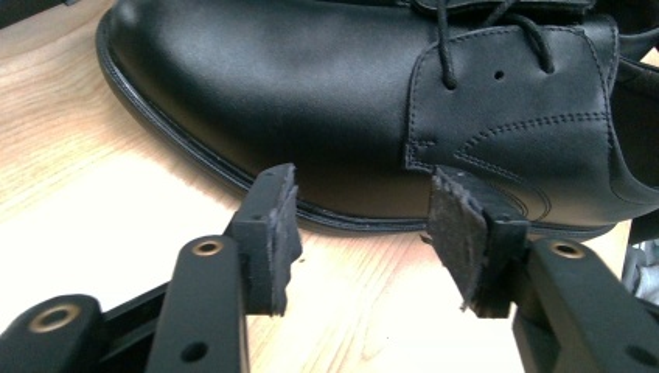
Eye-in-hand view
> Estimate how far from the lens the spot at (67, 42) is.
It's 16.3 centimeters away.
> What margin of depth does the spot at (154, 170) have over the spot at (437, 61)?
2.3 centimeters behind.
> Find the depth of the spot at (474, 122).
The spot at (474, 122) sits about 13.2 centimeters away.
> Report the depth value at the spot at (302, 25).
About 13.4 centimeters.
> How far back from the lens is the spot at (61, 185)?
That's 13.9 centimeters.
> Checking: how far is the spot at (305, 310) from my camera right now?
15.1 centimeters or so.
